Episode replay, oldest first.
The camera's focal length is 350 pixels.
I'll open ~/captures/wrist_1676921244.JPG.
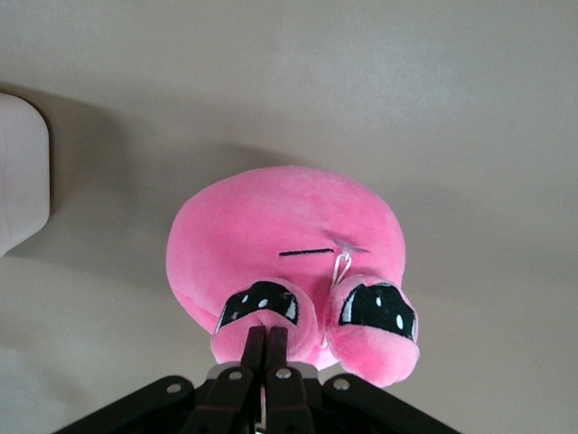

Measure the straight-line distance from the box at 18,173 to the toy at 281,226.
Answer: approx. 14.7 inches
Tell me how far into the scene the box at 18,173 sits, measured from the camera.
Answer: approx. 16.1 inches
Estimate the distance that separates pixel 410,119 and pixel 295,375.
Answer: approx. 16.3 inches
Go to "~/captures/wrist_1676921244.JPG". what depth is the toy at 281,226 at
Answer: approx. 8.6 inches
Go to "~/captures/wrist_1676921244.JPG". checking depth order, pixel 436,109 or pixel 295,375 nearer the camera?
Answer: pixel 295,375
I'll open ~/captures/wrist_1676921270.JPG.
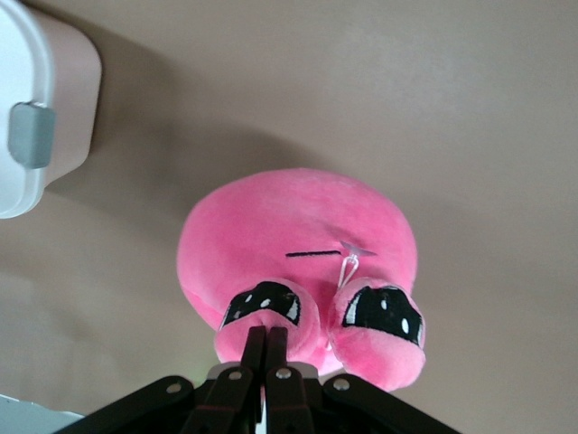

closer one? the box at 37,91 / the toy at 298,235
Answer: the toy
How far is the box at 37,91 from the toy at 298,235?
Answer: approx. 12.1 inches
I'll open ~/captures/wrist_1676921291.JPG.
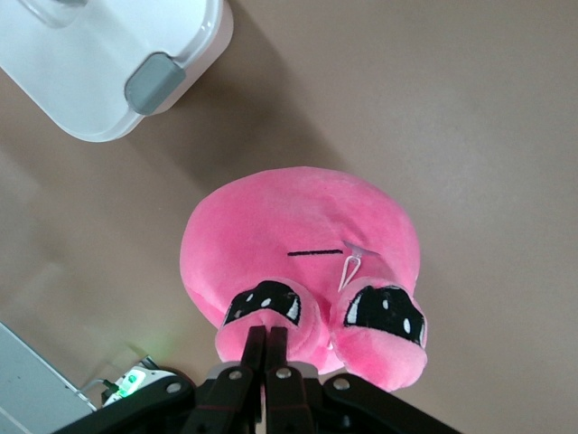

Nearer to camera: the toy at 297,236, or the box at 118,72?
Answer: the toy
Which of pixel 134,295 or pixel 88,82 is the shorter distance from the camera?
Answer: pixel 88,82
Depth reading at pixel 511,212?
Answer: approx. 19.3 inches
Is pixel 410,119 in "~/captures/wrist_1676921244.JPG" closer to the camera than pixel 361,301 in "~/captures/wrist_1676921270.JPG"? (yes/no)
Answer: no
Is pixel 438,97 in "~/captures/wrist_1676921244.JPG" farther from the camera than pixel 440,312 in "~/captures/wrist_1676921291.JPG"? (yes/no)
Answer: no
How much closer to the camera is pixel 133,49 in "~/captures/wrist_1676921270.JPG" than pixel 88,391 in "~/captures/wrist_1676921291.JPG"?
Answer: 11.2 inches
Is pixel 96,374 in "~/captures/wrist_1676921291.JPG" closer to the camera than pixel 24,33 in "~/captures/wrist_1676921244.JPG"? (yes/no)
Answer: no
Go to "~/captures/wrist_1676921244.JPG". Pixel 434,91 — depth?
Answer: approx. 17.4 inches
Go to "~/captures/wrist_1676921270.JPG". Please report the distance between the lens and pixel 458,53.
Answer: approx. 16.8 inches
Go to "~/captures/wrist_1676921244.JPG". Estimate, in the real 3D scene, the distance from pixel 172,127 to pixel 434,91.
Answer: approx. 13.6 inches
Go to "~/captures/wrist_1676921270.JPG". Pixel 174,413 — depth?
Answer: approx. 4.1 inches
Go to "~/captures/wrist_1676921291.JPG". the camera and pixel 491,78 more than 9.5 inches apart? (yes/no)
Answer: yes
